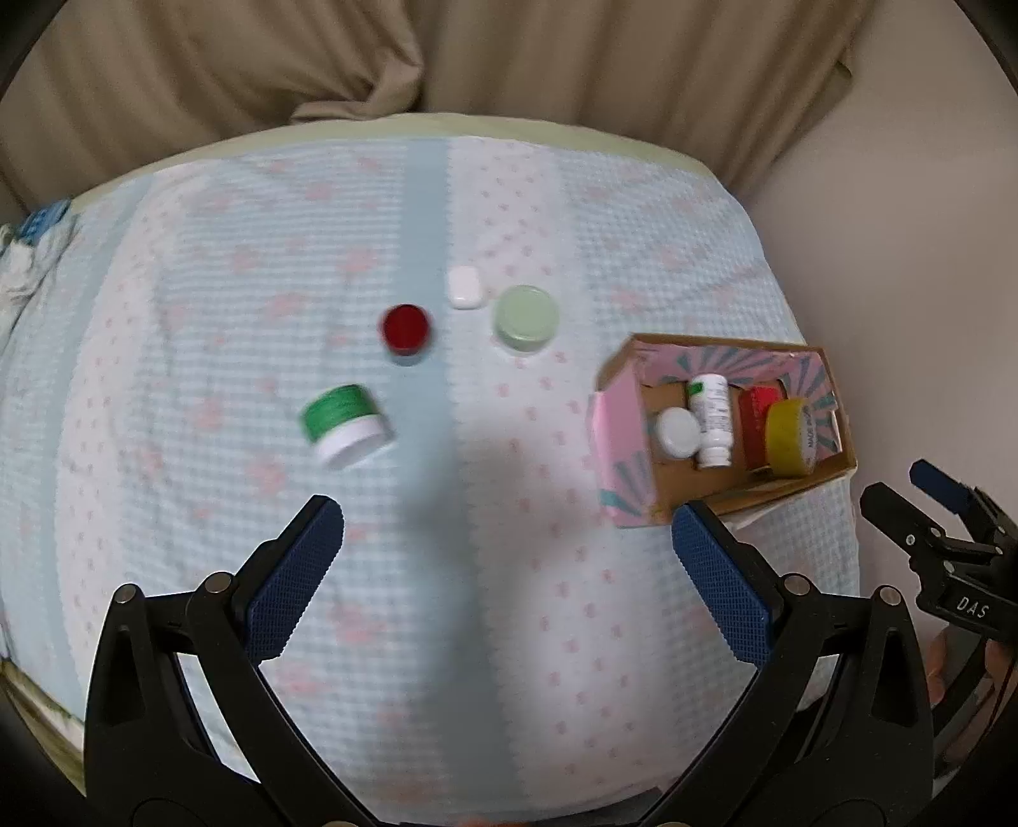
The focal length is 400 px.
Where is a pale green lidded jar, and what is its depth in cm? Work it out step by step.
Location: (525, 317)
Edges: (493, 316), (559, 322)
Span in pixels = √((559 − 493)² + (322 − 316)²) = 66 px
Physical span ≈ 7.0 cm
Distance from the camera = focal length × physical span / span in pixels = 400 × 7.0 / 66 = 42.4 cm
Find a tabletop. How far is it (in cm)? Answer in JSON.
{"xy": [509, 191], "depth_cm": 51.3}
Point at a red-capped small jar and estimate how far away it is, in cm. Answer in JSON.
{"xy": [406, 331], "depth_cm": 37.5}
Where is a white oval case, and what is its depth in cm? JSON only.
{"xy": [465, 288], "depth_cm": 43.0}
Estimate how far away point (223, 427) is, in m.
0.325
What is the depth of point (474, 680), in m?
0.280
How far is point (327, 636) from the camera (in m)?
0.272
